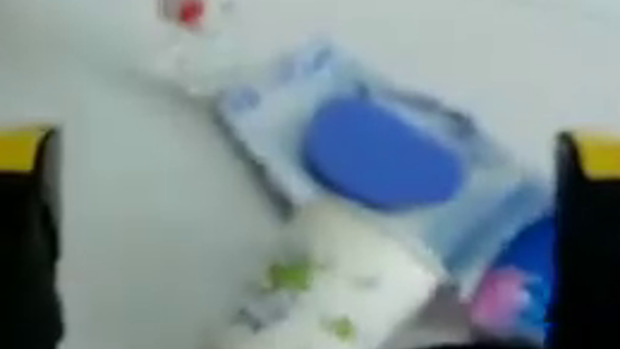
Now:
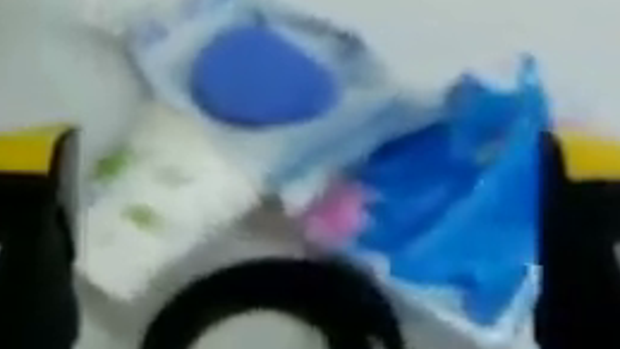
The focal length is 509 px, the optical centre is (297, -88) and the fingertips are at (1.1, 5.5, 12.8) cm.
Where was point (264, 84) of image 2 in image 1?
[388, 164]
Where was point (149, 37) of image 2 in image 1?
[240, 101]
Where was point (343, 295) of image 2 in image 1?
out of view
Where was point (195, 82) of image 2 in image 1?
[307, 156]
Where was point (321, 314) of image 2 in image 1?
out of view
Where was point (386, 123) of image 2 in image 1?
[521, 207]
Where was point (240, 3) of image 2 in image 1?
[339, 72]
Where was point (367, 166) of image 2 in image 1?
[513, 250]
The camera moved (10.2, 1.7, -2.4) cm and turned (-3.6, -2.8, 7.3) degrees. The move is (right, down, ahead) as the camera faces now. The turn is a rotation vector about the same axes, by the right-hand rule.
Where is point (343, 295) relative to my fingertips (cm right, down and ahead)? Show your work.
Same point in image 1: out of view, so can't triangulate
Depth ≈ 15.7 cm
Right of the camera ≈ 1.8 cm
Down from the camera ≈ 15.0 cm
Offset = (right, down, depth) - fingertips = (1.8, 15.0, 15.7) - (1.1, 5.5, 12.8) = (0.7, 9.5, 2.9) cm
Would closing now pinch that exact spot? no
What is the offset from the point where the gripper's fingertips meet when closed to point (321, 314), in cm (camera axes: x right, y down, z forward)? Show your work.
Same point in image 1: out of view, so can't triangulate
Depth ≈ 15.3 cm
Right of the camera ≈ 1.0 cm
Down from the camera ≈ 15.8 cm
Offset = (right, down, depth) - fingertips = (1.0, 15.8, 15.3) - (1.1, 5.5, 12.8) = (-0.1, 10.3, 2.5) cm
Would closing now pinch that exact spot? no
